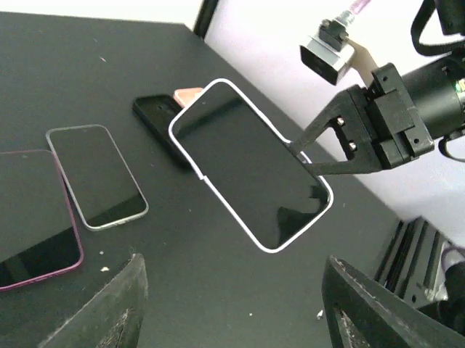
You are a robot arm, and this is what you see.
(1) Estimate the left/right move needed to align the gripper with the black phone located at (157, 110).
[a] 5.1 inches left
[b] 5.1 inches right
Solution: a
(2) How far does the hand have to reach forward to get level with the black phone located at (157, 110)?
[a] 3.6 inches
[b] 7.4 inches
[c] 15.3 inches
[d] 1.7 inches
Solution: c
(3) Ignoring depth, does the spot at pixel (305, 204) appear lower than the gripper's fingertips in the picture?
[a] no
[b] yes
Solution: a
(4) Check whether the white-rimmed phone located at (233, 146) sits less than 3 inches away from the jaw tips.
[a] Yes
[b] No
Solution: b
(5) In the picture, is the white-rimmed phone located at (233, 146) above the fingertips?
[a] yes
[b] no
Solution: a
